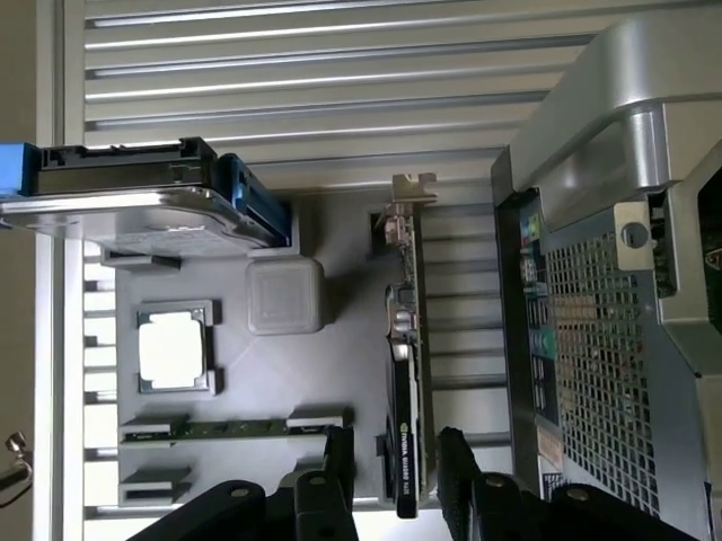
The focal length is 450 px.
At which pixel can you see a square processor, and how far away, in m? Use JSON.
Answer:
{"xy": [174, 347], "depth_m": 0.294}

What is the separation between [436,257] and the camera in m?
0.314

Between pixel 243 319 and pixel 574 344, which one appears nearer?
pixel 574 344

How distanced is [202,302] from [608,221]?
0.807 feet

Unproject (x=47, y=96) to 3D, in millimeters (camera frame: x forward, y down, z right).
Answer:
(335, -137, -238)

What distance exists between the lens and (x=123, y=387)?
0.305m

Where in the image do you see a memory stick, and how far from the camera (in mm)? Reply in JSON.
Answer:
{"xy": [231, 425], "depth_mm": 294}

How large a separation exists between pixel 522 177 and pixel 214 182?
0.537 ft

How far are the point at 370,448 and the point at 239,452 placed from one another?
0.290 ft

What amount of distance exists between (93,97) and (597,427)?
1.303 ft

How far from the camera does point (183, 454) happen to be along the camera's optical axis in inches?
11.82

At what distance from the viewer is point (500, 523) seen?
0.081 metres

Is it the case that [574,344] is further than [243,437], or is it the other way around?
[243,437]

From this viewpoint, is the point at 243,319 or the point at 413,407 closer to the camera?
the point at 413,407

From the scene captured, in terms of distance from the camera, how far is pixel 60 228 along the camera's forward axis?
0.199m

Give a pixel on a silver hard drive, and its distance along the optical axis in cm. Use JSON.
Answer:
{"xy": [124, 209], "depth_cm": 17.2}

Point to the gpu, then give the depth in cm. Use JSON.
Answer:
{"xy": [403, 373], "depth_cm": 22.8}

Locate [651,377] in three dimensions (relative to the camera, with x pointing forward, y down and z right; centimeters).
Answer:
(15.7, 3.6, 10.4)

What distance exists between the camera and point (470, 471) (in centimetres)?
10.7

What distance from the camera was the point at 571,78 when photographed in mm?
177

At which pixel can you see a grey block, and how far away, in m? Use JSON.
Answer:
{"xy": [287, 295], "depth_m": 0.168}

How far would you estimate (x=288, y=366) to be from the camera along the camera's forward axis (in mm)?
306
